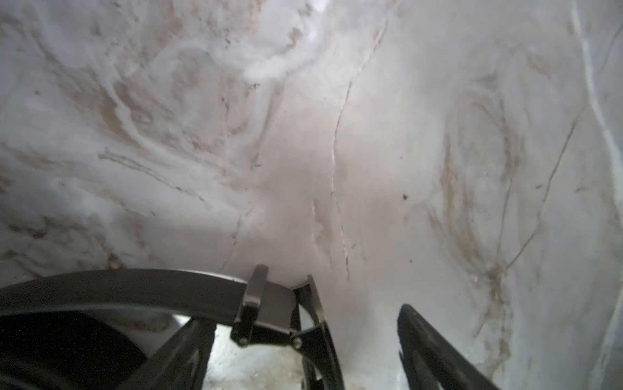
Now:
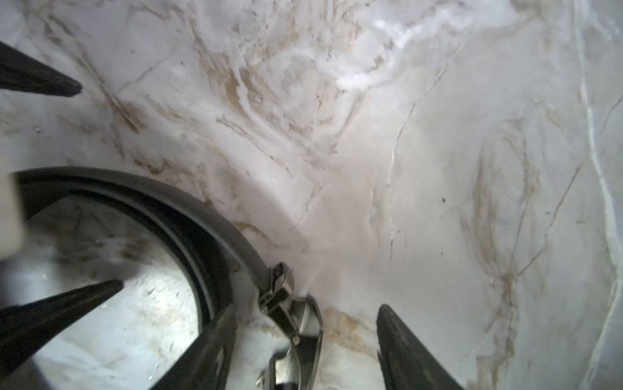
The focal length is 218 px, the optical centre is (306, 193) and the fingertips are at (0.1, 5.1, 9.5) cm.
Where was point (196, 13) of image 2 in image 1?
[37, 20]
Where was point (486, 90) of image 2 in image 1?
[444, 45]
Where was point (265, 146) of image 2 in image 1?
[168, 176]
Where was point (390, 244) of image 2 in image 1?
[345, 263]
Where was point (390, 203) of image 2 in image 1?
[338, 214]
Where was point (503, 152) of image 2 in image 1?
[475, 122]
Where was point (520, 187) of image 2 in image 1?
[501, 161]
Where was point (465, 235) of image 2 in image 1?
[437, 233]
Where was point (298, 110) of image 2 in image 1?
[200, 121]
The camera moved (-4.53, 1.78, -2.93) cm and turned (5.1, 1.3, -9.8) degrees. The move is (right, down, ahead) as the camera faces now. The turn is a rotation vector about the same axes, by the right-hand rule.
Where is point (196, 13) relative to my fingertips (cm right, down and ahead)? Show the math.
In image 1: (37, 20)
Lens distortion: small
Corrected for the turn = (37, 20) rotated by (-5.1, -1.3, 9.8) degrees = (75, 5)
Parallax in x = 75 − 196 = -121 px
Pixels from centre = 75 − 306 = -231 px
Depth = (focal length × move right − pixels from centre × move ahead) / parallax = (218 × (-4.53) − (-231) × (-2.93)) / (-121) = (-987.54 − 676.83) / (-121) = -1664.37 / (-121) = 13.8 cm
Right of the camera ≈ -7.1 cm
Down from the camera ≈ -10.7 cm
From the fingertips = (right, down, depth) − fingertips = (-7.1, -10.7, 13.8) − (0.1, 5.1, 9.5) = (-7.2, -15.8, 4.3) cm
Between the fingers? no
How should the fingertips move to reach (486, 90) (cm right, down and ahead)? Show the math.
In image 1: (444, 45)
Lens distortion: small
Corrected for the turn = (444, 45) rotated by (-5.1, -1.3, 9.8) degrees = (451, 97)
Parallax in x = 451 − 486 = -35 px
Pixels from centre = 451 − 306 = 145 px
Depth = (focal length × move right − pixels from centre × move ahead) / parallax = (218 × (-4.53) − 145 × (-2.93)) / (-35) = (-987.54 − (-424.85)) / (-35) = -562.69 / (-35) = 16.1 cm
Right of the camera ≈ 13.3 cm
Down from the camera ≈ -7.2 cm
From the fingertips = (right, down, depth) − fingertips = (13.3, -7.2, 16.1) − (0.1, 5.1, 9.5) = (13.2, -12.3, 6.6) cm
Between the fingers? no
